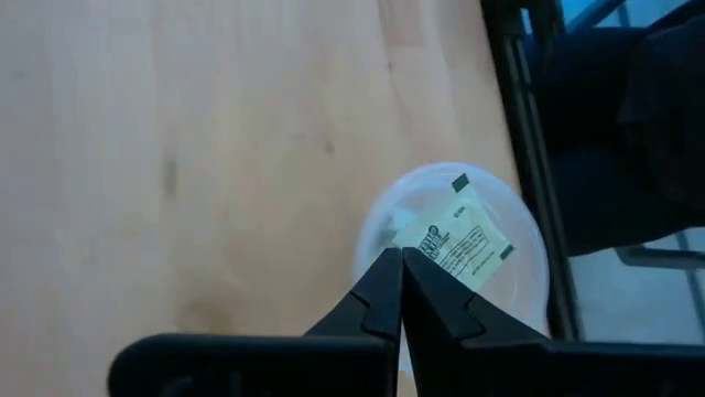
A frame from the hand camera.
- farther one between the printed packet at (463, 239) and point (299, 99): Point (299, 99).
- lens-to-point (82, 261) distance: 16.8 centimetres.
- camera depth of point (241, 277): 19.1 centimetres.
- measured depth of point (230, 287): 18.9 centimetres.
